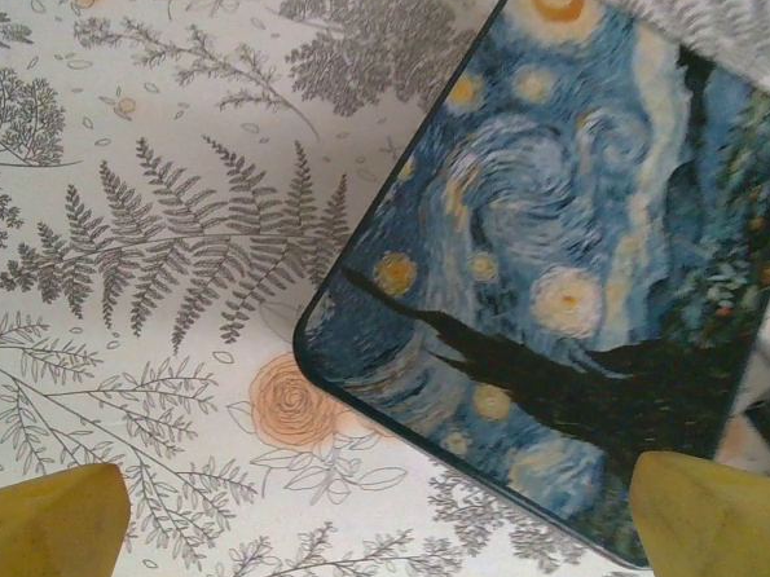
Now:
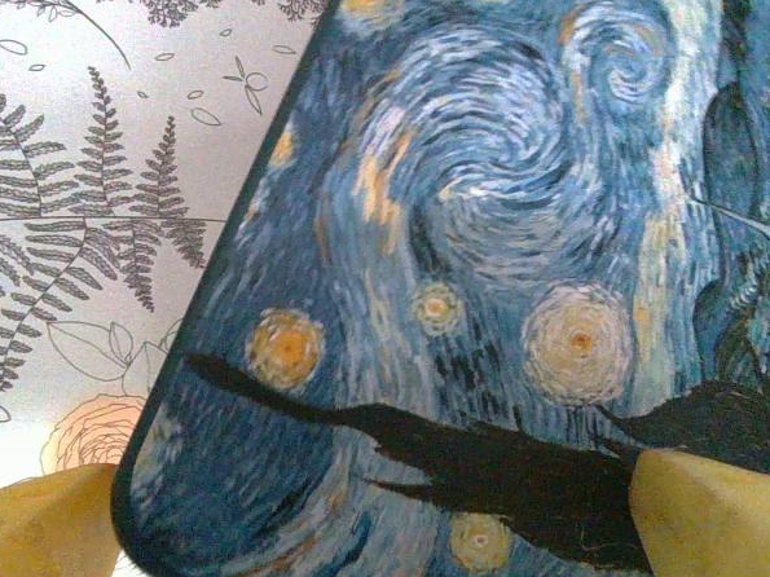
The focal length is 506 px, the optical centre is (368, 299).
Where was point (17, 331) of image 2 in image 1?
[241, 306]
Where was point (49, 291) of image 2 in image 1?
[262, 282]
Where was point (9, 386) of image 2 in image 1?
[234, 340]
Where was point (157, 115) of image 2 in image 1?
[335, 173]
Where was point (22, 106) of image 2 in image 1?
[253, 164]
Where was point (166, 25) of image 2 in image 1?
[344, 115]
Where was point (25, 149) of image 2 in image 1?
[253, 191]
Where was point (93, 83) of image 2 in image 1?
[297, 151]
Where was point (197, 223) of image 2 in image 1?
hidden
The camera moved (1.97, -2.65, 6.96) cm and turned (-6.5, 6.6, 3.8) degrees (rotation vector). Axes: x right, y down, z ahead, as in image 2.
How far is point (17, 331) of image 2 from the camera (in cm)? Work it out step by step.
Same point in image 1: (241, 306)
Lens distortion: small
Without the rotation = (241, 306) rotated by (6.5, -6.6, -3.8) degrees = (175, 258)
Shift in x = 175 - 17 = 158 px
Pixels from centre = 175 - 368 = -193 px
Depth = (focal length * move right - pixels from centre * move ahead) / shift = (506 * 1.97 - (-193) * 6.96) / 158 = (996.82 - (-1343.28)) / 158 = 2340.1 / 158 = 14.8 cm
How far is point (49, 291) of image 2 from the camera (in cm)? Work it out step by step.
Same point in image 1: (262, 282)
Lens distortion: small
Without the rotation = (262, 282) rotated by (6.5, -6.6, -3.8) degrees = (195, 232)
Shift in x = 195 - 49 = 146 px
Pixels from centre = 195 - 368 = -173 px
Depth = (focal length * move right - pixels from centre * move ahead) / shift = (506 * 1.97 - (-173) * 6.96) / 146 = (996.82 - (-1204.08)) / 146 = 2200.9 / 146 = 15.1 cm
